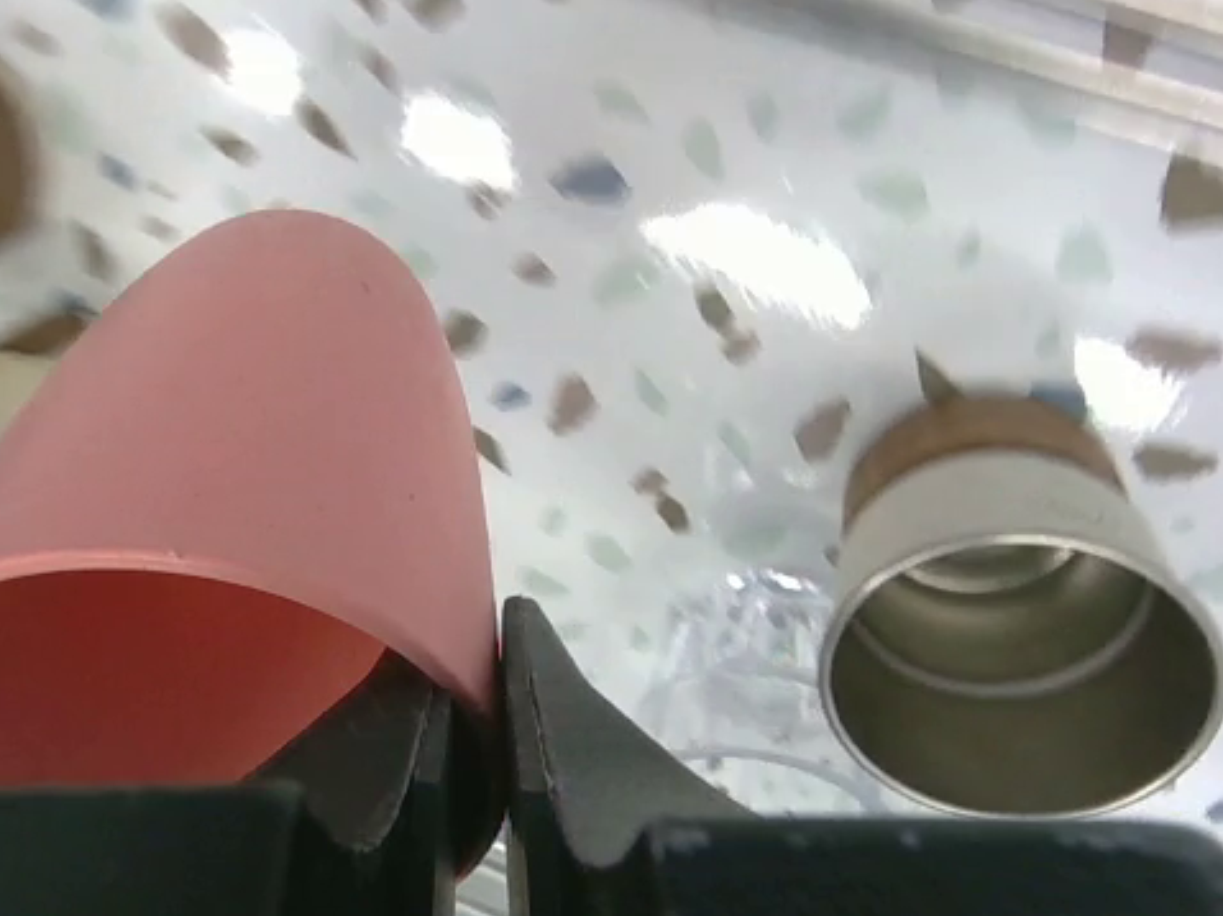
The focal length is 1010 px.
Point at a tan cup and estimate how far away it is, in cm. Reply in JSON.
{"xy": [1024, 663], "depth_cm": 26.4}
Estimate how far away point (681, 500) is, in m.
0.307
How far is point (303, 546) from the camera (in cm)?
10.2
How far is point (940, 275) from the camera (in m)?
0.253
